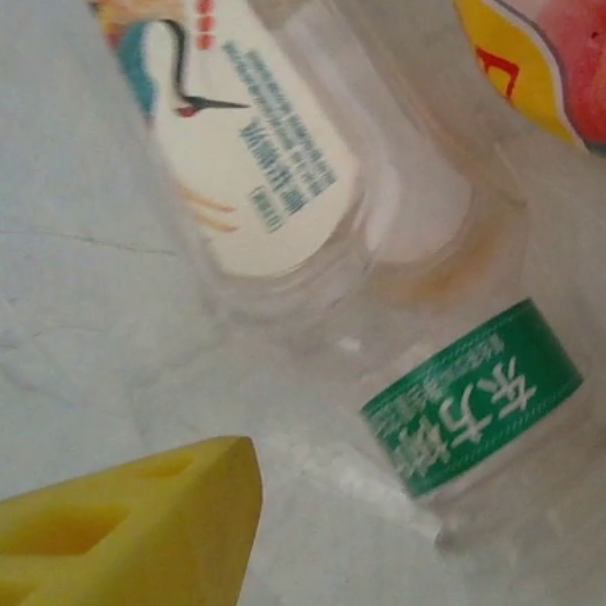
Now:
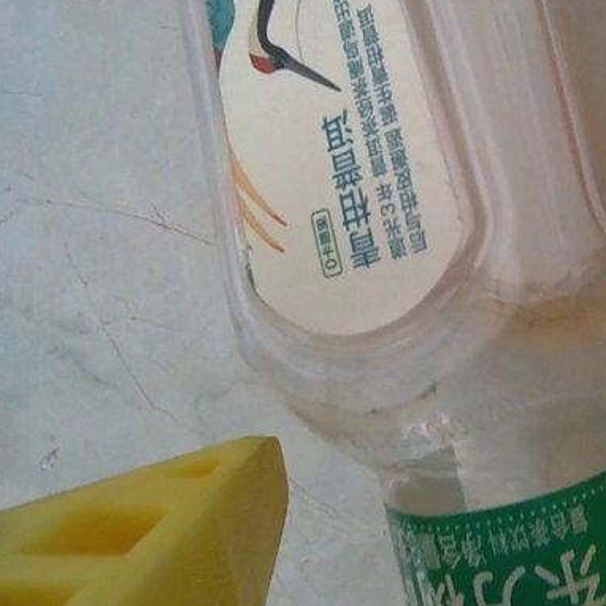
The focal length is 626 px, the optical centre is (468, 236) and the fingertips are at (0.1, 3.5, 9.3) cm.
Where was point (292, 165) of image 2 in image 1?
[225, 169]
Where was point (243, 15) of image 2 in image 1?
[161, 86]
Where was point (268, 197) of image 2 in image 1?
[216, 198]
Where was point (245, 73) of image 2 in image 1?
[172, 122]
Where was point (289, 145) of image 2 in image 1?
[219, 157]
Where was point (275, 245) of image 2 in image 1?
[228, 228]
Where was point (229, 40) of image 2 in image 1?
[154, 106]
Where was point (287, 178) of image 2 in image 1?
[225, 179]
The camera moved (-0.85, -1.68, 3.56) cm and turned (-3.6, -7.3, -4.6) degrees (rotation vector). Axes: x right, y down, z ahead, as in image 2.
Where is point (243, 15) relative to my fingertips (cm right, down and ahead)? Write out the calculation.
Same point in image 1: (161, 86)
Lens distortion: too large to triangulate
Depth by eye ≈ 7.7 cm
Right of the camera = (x - centre x) * depth / focal length = (243 - 468) * 7.7 / 626 = -2.8 cm
Down from the camera = (y - centre y) * depth / focal length = (15 - 236) * 7.7 / 626 = -2.7 cm
Offset = (right, down, depth) - fingertips = (-2.8, -2.7, 7.7) - (0.1, 3.5, 9.3) = (-2.9, -6.2, -1.6) cm
Between the fingers? no
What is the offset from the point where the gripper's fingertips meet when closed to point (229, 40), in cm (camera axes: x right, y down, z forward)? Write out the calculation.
Same point in image 1: (154, 106)
Lens distortion: small
Corrected for the turn = (154, 106) rotated by (3.6, 7.3, 4.6) degrees = (256, 51)
Disparity in x = 256 - 229 = 27 px
Pixels from centre = 256 - 468 = -212 px
Depth = (focal length * move right - pixels from centre * move ahead) / disparity = (626 * (-0.85) - (-212) * 3.56) / 27 = (-532.1 - (-754.72)) / 27 = 222.62 / 27 = 8.2 cm
Right of the camera = (x - centre x) * depth / focal length = (229 - 468) * 8.2 / 626 = -3.1 cm
Down from the camera = (y - centre y) * depth / focal length = (40 - 236) * 8.2 / 626 = -2.6 cm
Offset = (right, down, depth) - fingertips = (-3.1, -2.6, 8.2) - (0.1, 3.5, 9.3) = (-3.2, -6.1, -1.1) cm
Between the fingers? no
